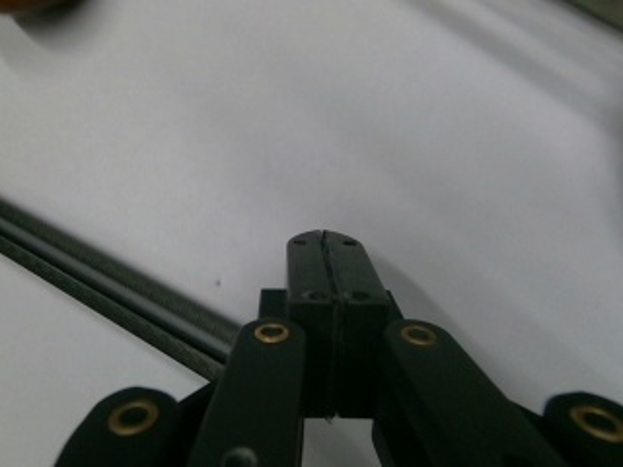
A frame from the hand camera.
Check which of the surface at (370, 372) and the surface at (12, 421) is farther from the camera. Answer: The surface at (12, 421).
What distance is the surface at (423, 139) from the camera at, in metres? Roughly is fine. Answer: Around 0.13 m.
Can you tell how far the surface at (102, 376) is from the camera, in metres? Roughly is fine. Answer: Around 0.10 m.
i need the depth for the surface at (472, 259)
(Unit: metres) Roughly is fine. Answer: Around 0.11 m.
